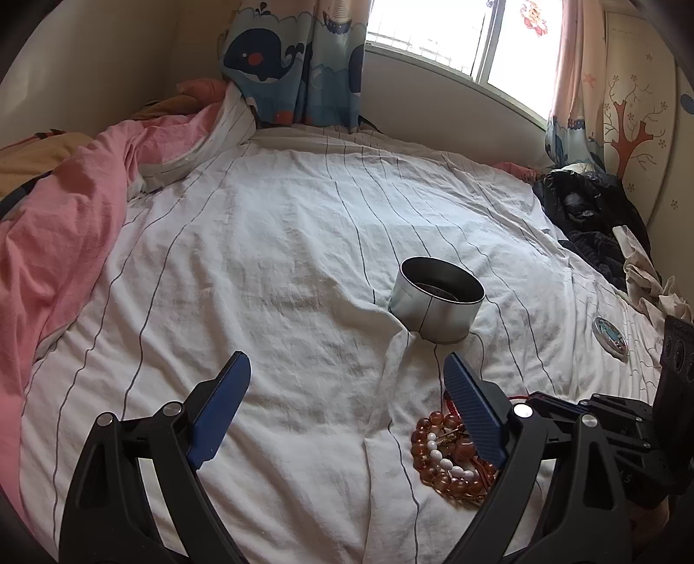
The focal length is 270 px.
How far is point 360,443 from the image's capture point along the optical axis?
0.500 feet

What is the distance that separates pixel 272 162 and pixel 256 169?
0.229 ft

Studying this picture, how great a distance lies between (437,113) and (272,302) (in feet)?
3.74

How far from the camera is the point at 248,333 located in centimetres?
20.4

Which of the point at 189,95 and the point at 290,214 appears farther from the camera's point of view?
the point at 189,95

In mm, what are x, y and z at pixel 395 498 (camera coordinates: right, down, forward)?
(28, 120, 112)

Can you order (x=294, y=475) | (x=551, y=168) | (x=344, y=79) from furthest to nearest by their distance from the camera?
(x=551, y=168)
(x=344, y=79)
(x=294, y=475)

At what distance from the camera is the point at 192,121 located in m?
0.42

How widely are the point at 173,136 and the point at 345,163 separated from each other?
0.46 metres

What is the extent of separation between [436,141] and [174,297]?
3.848ft

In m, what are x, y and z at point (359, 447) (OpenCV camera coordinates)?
(0.009, 0.106, 0.149)

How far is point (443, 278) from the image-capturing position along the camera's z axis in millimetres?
308

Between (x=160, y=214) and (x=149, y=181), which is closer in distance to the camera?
(x=160, y=214)

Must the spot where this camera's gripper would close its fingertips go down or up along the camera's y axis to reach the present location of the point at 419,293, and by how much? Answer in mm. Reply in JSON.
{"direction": "up", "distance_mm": 25}

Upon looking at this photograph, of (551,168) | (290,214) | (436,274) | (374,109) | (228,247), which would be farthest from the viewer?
(551,168)

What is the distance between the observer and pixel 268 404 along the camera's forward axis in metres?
0.16

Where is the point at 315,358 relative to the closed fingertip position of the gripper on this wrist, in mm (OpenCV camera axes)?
(-22, 24, 71)

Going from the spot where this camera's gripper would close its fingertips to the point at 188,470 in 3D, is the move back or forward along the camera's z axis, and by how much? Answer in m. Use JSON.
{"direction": "back", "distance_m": 0.087}

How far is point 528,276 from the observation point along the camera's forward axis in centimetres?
37.7

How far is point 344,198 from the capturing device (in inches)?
19.76

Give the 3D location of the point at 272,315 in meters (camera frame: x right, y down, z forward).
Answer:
(-0.063, 0.028, 0.225)

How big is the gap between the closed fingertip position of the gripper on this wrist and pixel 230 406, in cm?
6.3

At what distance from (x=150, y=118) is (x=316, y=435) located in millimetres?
820

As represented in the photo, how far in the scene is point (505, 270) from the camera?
0.39 meters

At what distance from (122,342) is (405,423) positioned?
0.782 ft

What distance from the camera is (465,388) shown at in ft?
0.29

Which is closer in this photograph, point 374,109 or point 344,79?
point 344,79
